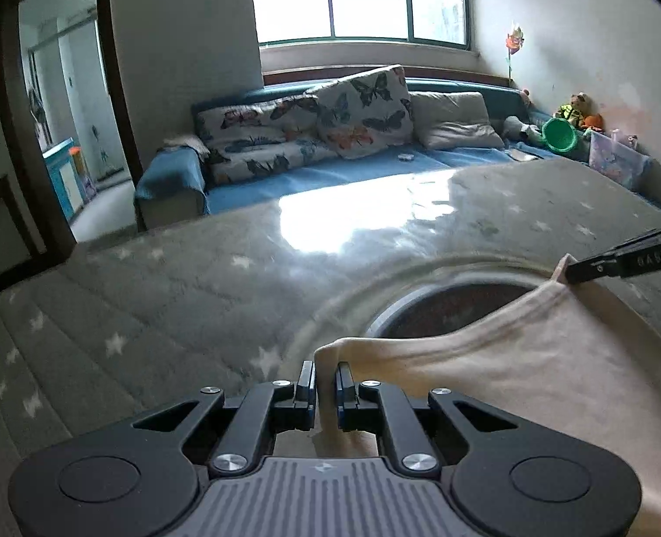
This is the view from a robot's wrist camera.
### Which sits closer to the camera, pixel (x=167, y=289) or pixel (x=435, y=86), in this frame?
pixel (x=167, y=289)

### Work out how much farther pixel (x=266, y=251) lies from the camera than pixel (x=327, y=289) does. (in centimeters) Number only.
4.9

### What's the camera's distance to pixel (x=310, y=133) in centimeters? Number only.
153.0

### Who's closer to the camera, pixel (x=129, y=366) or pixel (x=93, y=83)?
pixel (x=129, y=366)

